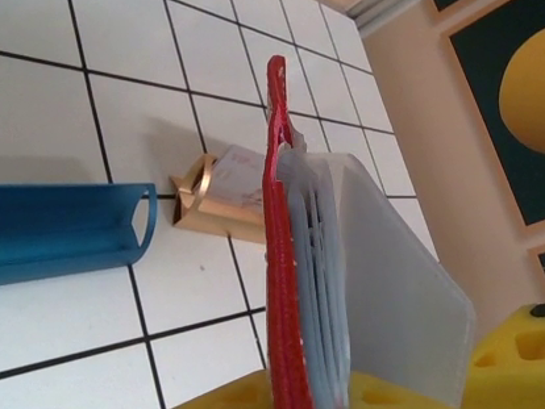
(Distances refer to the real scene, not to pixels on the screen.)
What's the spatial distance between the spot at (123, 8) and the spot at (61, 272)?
24.2 cm
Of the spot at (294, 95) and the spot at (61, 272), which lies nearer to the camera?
the spot at (61, 272)
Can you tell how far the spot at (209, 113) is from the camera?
47.6 cm
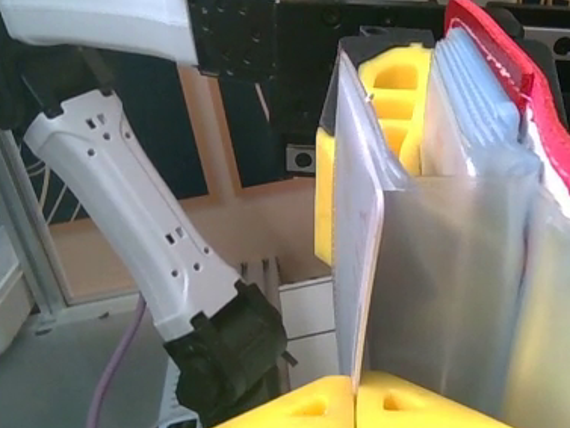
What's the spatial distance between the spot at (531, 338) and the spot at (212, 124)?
69.8 cm
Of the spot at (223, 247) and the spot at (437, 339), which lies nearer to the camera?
the spot at (437, 339)
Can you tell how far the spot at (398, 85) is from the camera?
14.9 cm
